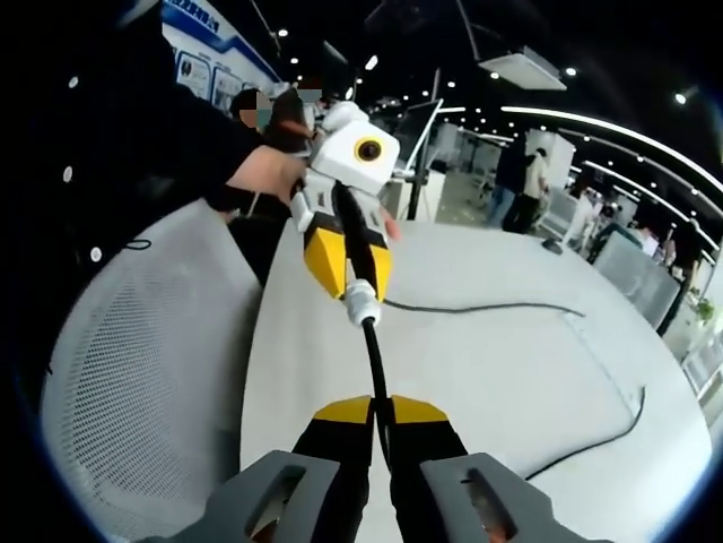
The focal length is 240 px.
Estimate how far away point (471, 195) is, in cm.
440.0
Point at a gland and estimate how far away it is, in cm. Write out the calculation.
Location: (359, 301)
Opposite edges: (345, 309), (375, 298)
Size in pixels = √((375 − 345)² + (309 − 298)²) = 32 px
True size ≈ 2.0 cm
Distance from the camera = focal length × true size ÷ size in pixels = 240 × 2.0 ÷ 32 = 15.0 cm
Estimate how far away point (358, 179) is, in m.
0.233
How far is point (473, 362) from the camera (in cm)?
28.5
